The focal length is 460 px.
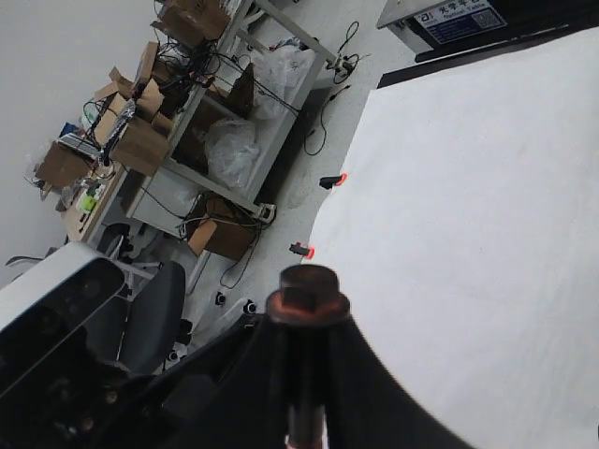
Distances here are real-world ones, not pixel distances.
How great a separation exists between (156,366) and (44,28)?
7.799 ft

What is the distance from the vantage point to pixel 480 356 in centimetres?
41.2

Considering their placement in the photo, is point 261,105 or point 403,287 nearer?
point 403,287

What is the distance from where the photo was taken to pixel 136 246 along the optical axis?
3319 millimetres

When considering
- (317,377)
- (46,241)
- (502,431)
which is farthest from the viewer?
(46,241)

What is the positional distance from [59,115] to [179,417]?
3.406m

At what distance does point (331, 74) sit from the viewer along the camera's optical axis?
98.66 inches

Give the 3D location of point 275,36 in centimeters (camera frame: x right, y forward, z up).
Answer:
(-18.9, 269.2, 98.8)

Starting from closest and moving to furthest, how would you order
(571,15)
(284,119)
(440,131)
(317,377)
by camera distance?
(317,377) → (571,15) → (440,131) → (284,119)

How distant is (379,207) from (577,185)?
0.815 feet

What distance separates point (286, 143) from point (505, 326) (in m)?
2.220

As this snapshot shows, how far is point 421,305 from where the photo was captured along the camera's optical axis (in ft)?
1.599

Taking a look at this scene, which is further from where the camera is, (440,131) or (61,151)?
(61,151)

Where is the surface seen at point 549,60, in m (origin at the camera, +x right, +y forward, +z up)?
(0.260, 0.497, 0.155)

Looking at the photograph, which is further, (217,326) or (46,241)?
(46,241)

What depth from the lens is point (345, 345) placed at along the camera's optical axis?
9.6cm

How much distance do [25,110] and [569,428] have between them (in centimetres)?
340.2

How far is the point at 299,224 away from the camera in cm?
208.2

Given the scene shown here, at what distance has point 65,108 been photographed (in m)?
3.081

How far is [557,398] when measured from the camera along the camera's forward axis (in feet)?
1.145

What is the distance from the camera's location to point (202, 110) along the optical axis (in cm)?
233.9

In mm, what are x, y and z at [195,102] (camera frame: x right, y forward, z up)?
(-477, 1942, 433)

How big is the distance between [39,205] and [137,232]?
0.645 metres
